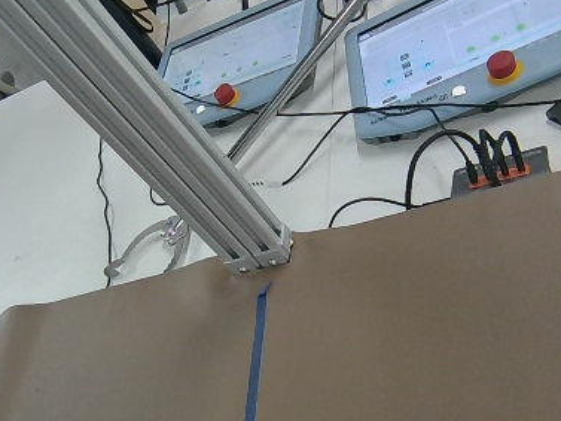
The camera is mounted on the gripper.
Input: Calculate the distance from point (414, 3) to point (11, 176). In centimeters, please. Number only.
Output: 79.4
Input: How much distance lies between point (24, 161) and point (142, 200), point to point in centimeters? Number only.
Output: 39.3
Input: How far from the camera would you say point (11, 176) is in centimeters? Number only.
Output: 127.9
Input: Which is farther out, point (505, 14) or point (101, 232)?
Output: point (101, 232)
